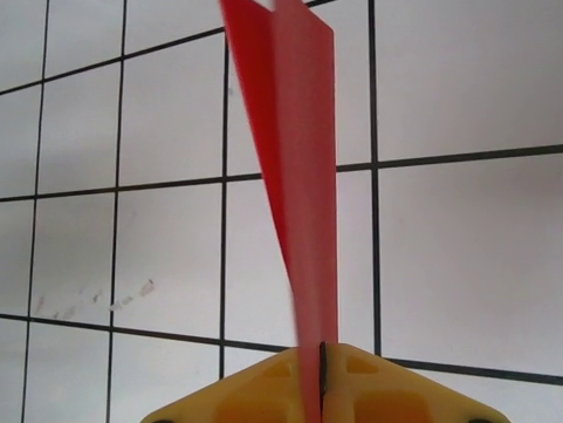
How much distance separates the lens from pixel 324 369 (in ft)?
0.257

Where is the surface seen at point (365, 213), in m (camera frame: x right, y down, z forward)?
(0.045, 0.001, 0.243)

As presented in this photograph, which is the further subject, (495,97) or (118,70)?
(118,70)

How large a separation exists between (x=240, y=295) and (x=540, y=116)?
0.188 meters

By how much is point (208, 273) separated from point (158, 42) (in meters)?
0.171

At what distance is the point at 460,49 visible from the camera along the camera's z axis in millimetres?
222

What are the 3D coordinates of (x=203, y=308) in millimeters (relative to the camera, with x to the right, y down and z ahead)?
(-49, 61, 296)

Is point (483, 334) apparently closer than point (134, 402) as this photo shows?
Yes

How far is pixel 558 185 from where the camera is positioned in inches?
7.70

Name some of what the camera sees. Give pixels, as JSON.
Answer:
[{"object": "paper plane", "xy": [293, 149]}]

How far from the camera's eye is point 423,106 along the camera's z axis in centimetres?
23.0

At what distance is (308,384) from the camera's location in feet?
0.239

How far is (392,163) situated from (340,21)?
0.293ft

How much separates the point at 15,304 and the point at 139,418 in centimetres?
16.5

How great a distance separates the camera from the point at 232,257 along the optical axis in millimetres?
287

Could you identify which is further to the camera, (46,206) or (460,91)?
(46,206)

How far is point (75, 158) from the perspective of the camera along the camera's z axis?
37.4 cm

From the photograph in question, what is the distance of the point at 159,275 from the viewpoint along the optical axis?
1.041ft
